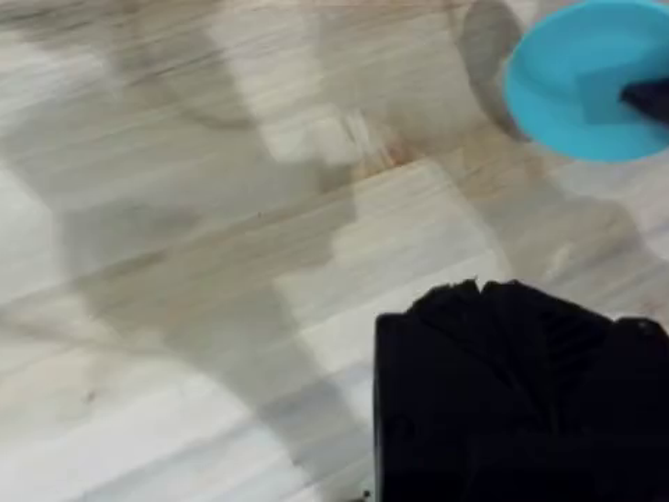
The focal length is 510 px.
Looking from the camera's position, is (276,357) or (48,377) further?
(276,357)

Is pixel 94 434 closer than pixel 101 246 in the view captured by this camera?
No

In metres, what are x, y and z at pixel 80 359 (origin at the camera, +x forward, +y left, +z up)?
(0.312, 0.151, -0.065)

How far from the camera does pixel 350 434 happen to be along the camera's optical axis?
16.26 inches

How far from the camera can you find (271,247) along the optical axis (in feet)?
1.105

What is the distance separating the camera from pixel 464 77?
354mm

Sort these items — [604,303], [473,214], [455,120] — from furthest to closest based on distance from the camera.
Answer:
[604,303]
[473,214]
[455,120]

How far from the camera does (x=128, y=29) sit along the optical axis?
0.880 feet

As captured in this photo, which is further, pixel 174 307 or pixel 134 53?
pixel 174 307

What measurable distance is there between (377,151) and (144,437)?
24.6cm

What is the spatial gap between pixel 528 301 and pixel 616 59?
0.189 meters

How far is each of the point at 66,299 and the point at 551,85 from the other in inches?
12.34

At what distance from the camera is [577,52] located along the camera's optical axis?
281mm

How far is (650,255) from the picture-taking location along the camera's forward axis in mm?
501

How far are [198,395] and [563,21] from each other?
320mm

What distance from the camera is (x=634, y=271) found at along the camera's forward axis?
0.498 m

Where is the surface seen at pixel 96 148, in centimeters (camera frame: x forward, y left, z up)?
(28.0, 12.7, 5.5)

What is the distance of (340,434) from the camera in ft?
1.341

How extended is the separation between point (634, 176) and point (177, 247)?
406 millimetres

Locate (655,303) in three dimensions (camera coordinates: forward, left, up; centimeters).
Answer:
(52.9, -34.7, -5.6)

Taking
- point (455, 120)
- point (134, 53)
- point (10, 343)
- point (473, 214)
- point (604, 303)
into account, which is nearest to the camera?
point (134, 53)

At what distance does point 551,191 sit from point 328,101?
0.711 feet

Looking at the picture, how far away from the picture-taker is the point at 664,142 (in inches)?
11.98
